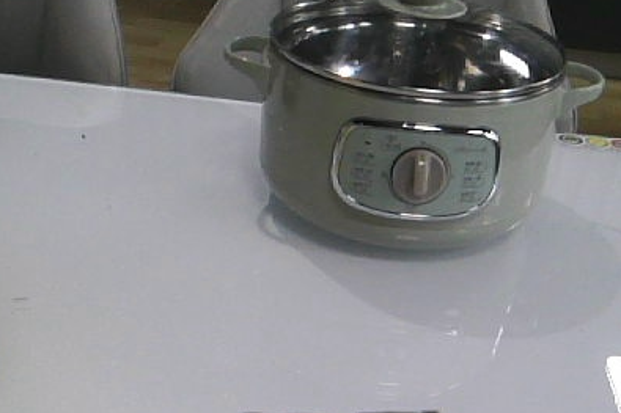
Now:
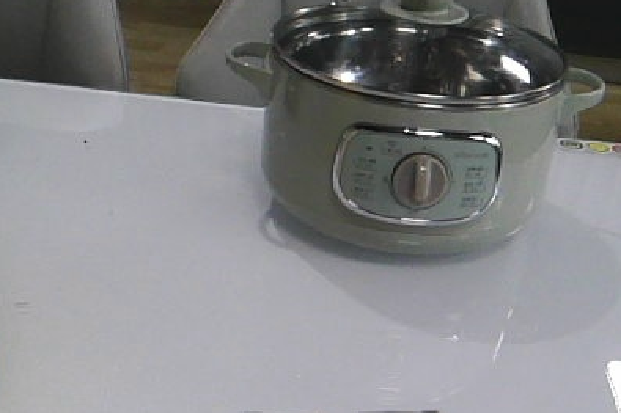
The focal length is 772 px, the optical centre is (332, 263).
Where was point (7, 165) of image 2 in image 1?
[4, 161]
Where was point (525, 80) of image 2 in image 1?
[524, 75]
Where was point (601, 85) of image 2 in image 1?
[600, 80]
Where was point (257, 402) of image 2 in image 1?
[256, 401]
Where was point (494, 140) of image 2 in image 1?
[493, 135]
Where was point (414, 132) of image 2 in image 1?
[412, 127]
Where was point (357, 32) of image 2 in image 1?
[356, 26]
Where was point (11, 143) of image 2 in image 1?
[9, 139]
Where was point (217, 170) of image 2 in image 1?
[216, 165]
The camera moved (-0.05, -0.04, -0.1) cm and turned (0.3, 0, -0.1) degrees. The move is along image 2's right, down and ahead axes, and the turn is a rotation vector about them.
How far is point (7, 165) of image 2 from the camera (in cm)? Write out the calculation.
Match in image 1: (4, 161)
Lens distortion: small
Without the rotation = (4, 161) rotated by (-0.3, 0, 0.1) degrees = (4, 165)
Parallax in x = 4 - 7 = -3 px, too small to triangulate
Depth by eye: about 69.5 cm
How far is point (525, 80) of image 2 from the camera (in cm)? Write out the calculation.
Match in image 1: (524, 75)
Lens distortion: small
Without the rotation = (524, 75) rotated by (-0.3, 0, 0.1) degrees = (524, 80)
Parallax in x = 524 - 525 = -1 px, too small to triangulate
Depth by eye: about 59.1 cm
